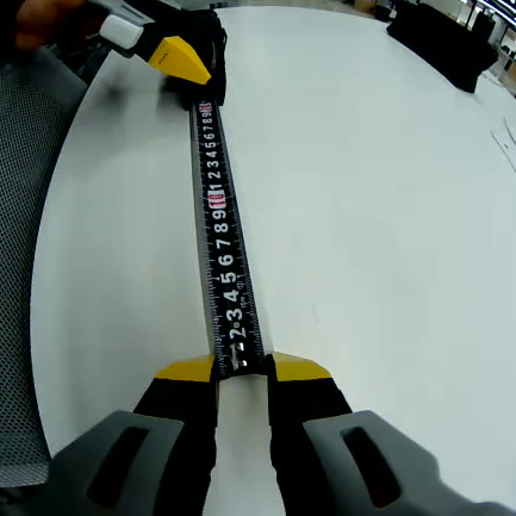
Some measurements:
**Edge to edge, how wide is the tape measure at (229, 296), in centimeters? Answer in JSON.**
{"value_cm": 2.5}

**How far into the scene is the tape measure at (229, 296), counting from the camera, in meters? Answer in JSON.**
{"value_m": 0.128}

